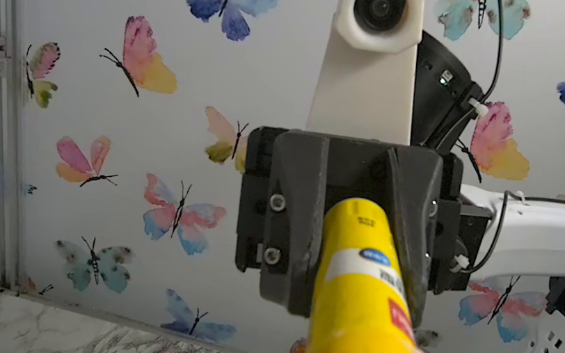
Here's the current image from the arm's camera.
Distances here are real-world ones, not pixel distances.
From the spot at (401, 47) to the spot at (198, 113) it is 23.7 inches.
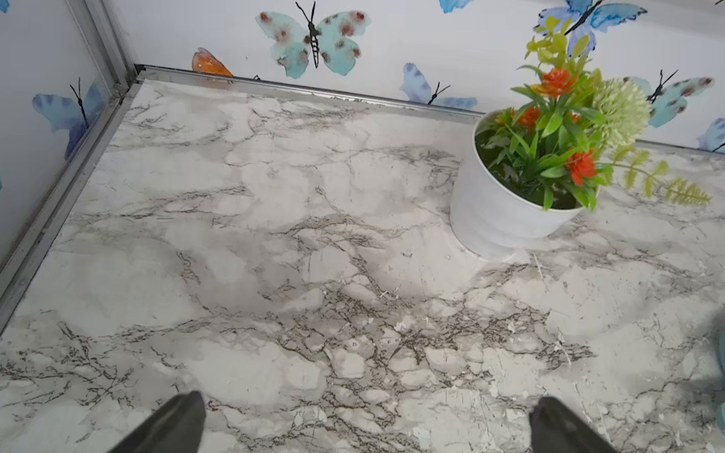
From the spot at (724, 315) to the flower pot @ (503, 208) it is 13.1 inches.
